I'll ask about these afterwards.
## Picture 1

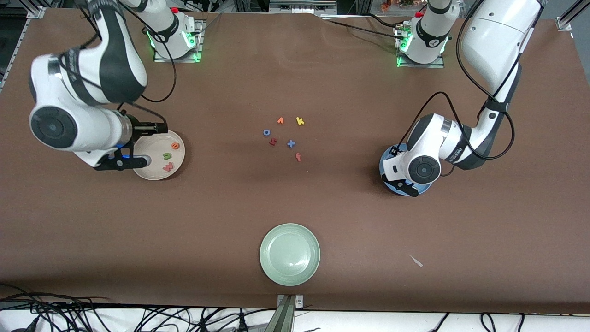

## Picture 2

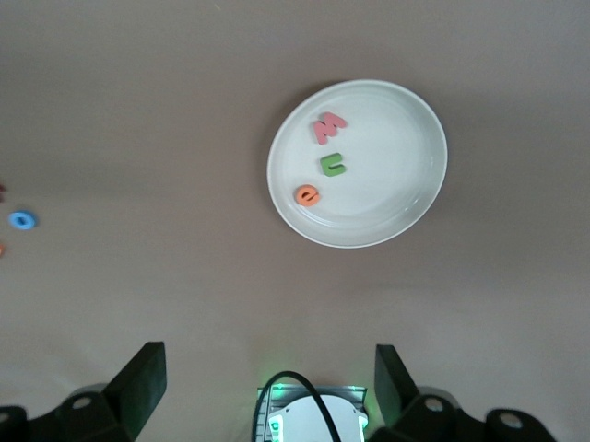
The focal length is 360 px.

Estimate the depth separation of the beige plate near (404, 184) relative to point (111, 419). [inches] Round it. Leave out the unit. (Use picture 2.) 13
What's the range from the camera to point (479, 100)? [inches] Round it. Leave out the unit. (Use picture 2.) 15
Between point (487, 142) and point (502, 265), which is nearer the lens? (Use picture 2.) point (487, 142)
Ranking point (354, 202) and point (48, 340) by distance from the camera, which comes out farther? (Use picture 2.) point (48, 340)
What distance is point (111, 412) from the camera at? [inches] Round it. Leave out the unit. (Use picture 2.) 4
